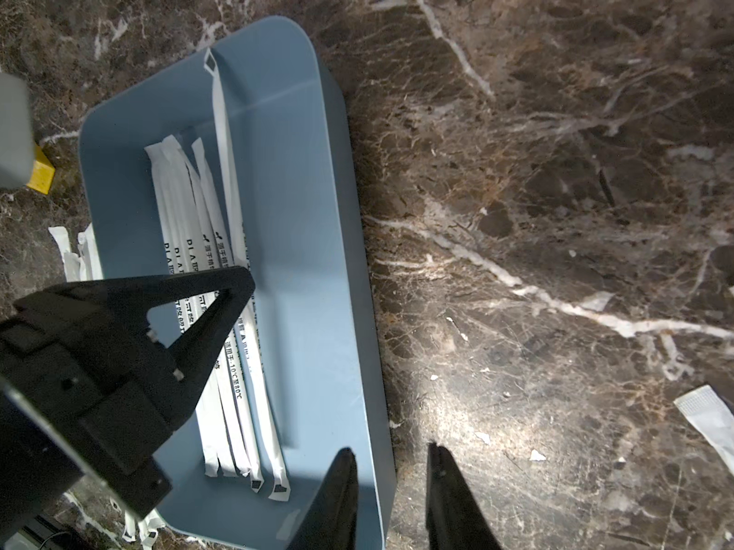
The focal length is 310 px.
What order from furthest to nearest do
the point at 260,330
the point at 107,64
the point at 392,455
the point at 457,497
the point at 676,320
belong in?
1. the point at 107,64
2. the point at 260,330
3. the point at 392,455
4. the point at 676,320
5. the point at 457,497

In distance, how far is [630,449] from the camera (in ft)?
0.462

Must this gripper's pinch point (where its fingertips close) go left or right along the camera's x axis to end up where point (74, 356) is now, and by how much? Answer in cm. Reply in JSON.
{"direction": "left", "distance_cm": 9.6}

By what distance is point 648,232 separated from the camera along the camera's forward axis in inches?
5.14

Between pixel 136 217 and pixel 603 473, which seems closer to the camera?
pixel 603 473

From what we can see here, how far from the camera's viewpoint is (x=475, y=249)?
0.532 ft

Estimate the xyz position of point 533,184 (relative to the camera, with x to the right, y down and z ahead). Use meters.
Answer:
(0.083, -0.041, 0.148)

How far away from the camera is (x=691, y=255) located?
125mm

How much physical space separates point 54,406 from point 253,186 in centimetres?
15.1

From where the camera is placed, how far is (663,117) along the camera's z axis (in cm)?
12.5

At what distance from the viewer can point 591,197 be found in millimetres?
139

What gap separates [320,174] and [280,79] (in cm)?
5.5

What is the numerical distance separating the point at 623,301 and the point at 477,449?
0.106 m

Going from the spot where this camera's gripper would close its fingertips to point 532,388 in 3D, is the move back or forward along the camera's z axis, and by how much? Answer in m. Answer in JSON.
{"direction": "forward", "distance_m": 0.063}

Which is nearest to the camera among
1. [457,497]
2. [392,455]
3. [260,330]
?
[457,497]

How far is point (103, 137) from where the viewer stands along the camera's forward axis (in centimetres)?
22.2

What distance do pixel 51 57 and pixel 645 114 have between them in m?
0.439

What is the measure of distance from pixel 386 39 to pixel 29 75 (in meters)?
0.346

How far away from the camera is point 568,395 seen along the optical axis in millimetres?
150

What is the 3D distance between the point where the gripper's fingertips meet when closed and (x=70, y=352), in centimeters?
10.2

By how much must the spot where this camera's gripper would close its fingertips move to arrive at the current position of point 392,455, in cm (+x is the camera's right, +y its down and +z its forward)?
(0.9, 5.4, 9.9)

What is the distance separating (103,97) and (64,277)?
0.547 feet

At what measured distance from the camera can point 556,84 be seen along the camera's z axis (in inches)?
5.52

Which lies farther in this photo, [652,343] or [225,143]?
[225,143]

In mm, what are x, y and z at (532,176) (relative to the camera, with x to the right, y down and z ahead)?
(82, -45, 148)

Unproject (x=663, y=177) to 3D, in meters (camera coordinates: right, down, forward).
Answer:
(0.130, -0.040, 0.127)
